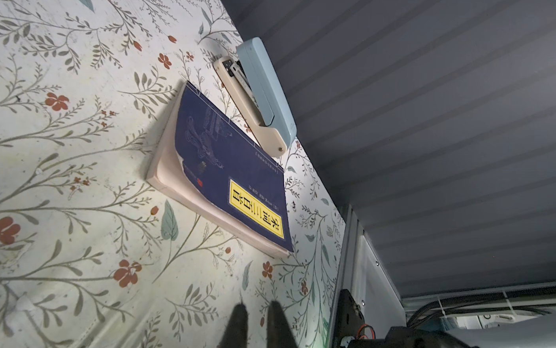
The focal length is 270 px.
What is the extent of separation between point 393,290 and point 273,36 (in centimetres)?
60.9

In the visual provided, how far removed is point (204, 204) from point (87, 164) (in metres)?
0.098

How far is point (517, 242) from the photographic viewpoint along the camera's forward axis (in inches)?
21.94

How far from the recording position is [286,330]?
8.0 centimetres

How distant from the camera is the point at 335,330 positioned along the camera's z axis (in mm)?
388

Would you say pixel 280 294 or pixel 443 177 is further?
pixel 443 177

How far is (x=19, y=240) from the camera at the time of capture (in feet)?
0.459

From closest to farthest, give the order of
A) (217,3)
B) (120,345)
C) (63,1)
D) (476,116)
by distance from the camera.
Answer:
(120,345), (63,1), (217,3), (476,116)

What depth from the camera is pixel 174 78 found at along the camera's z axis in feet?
0.930

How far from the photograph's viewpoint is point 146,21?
27.5 centimetres

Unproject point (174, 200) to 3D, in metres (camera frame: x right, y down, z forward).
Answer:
(-0.095, 0.023, 0.234)

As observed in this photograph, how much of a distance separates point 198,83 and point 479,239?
0.605 meters

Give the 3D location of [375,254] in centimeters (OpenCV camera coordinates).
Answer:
(22.1, 17.3, 64.6)

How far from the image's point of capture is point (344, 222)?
555 mm

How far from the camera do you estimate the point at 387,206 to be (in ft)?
1.978

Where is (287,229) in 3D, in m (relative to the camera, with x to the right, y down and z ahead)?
(0.010, 0.064, 0.337)

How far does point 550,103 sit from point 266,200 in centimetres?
46.0

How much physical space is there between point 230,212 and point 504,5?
47.1cm

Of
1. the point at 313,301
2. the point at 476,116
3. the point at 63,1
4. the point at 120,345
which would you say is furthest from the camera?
the point at 476,116

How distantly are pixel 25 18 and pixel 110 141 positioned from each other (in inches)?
3.94

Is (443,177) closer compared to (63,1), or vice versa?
(63,1)

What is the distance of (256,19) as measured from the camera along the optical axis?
50.6 centimetres

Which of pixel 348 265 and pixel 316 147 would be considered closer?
pixel 348 265
